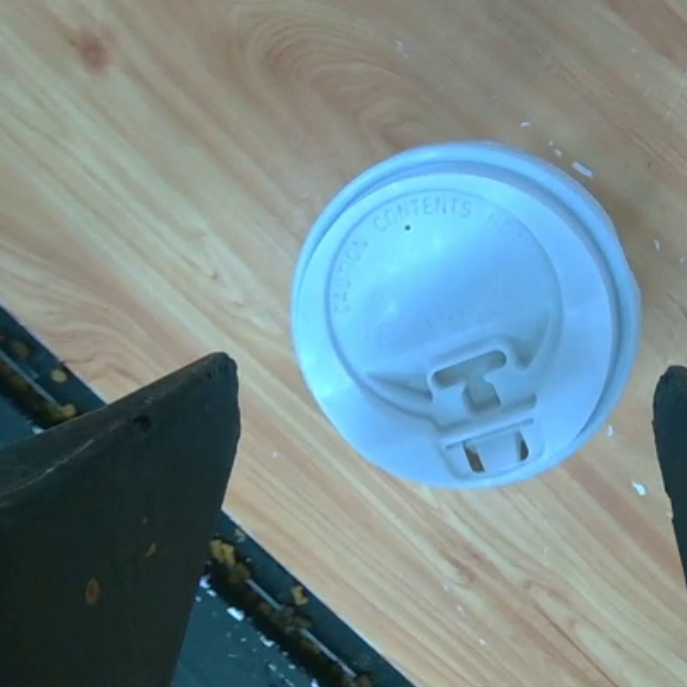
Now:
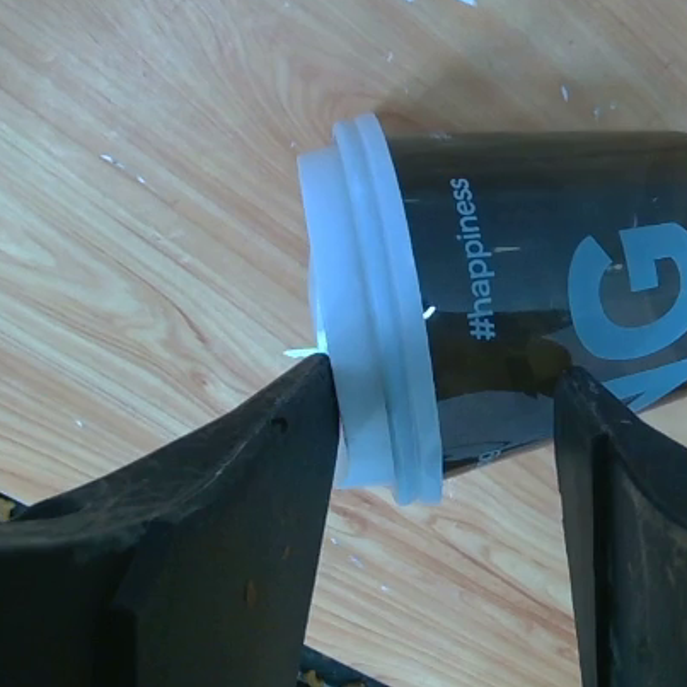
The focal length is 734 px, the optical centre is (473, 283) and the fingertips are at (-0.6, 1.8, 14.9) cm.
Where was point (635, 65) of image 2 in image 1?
out of view
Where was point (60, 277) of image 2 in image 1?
[282, 343]
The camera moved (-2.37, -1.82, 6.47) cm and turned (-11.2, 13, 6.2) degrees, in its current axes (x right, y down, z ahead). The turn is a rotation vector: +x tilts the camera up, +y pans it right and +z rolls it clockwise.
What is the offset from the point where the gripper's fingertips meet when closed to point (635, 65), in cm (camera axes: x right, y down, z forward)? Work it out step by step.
Match in image 1: out of view, so can't triangulate
Depth: about 20.0 cm
Right of the camera = (x - centre x) * depth / focal length = (635 - 473) * 20.0 / 734 = 4.4 cm
Down from the camera = (y - centre y) * depth / focal length = (65 - 283) * 20.0 / 734 = -5.9 cm
From the fingertips = (right, down, depth) - fingertips = (4.4, -5.9, 20.0) - (-0.6, 1.8, 14.9) = (5.0, -7.7, 5.1) cm
If I closed now, would that point be between the fingertips? no
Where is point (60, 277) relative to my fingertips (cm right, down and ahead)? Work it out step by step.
Match in image 1: (282, 343)
Lens distortion: small
Without the rotation = (282, 343) rotated by (11.2, -13, -6.2) degrees = (90, 229)
Disparity in y = 229 - 277 = -48 px
Pixels from centre = 229 - 283 = -54 px
Depth = (focal length * move down - pixels from centre * move ahead) / disparity = (734 * (-1.82) - (-54) * 6.47) / (-48) = (-1335.88 - (-349.38)) / (-48) = -986.5 / (-48) = 20.6 cm
Right of the camera = (x - centre x) * depth / focal length = (60 - 473) * 20.6 / 734 = -11.6 cm
Down from the camera = (y - centre y) * depth / focal length = (277 - 283) * 20.6 / 734 = -0.2 cm
From the fingertips = (right, down, depth) - fingertips = (-11.6, -0.2, 20.6) - (-0.6, 1.8, 14.9) = (-11.0, -2.0, 5.7) cm
If I closed now, would that point be between the fingertips? no
